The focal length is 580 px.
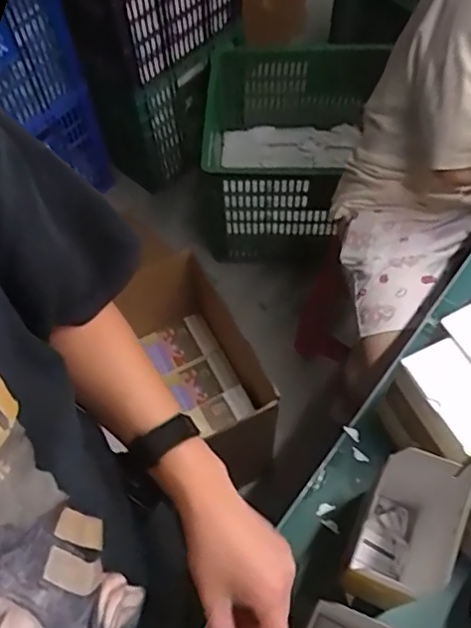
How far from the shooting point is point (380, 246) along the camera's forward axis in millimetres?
1057

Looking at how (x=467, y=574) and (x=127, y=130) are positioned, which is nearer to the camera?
(x=467, y=574)

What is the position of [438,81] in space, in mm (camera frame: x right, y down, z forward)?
(295, -337, 865)

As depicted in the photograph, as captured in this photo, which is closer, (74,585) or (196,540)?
(74,585)

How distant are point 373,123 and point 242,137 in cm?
79.6

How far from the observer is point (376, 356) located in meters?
1.04

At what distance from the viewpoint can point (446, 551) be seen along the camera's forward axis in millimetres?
500

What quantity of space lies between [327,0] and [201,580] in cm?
204.9

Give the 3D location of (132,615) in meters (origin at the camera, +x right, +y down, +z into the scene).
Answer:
(-0.082, 0.241, 0.455)

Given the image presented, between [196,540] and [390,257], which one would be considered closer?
[196,540]

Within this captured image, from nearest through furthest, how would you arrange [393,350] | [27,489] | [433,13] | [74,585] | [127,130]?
1. [27,489]
2. [74,585]
3. [433,13]
4. [393,350]
5. [127,130]

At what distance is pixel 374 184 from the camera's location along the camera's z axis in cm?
106.8

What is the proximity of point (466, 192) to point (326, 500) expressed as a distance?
0.64m

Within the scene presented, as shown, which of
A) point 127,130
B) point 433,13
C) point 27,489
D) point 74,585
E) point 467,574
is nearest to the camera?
point 27,489

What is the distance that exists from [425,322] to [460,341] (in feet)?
0.64

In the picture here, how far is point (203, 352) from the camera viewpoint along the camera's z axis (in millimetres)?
1333

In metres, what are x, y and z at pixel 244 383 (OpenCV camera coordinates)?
(0.019, 0.148, 1.234)

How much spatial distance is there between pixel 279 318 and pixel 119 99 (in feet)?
2.48

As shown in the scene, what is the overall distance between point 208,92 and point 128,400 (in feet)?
4.39

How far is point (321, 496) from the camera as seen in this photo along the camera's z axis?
722 millimetres

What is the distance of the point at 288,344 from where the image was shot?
1.60 meters

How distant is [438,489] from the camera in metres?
0.56

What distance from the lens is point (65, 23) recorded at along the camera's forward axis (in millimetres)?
1457
